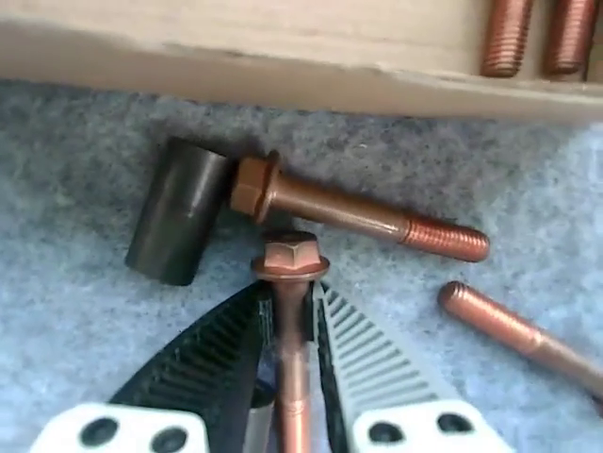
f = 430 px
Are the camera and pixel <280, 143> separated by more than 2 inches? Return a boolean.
true
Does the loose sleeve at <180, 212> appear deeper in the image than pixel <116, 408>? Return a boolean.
true
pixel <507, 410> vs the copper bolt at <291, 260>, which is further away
pixel <507, 410>
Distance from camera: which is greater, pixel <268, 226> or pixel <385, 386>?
pixel <268, 226>
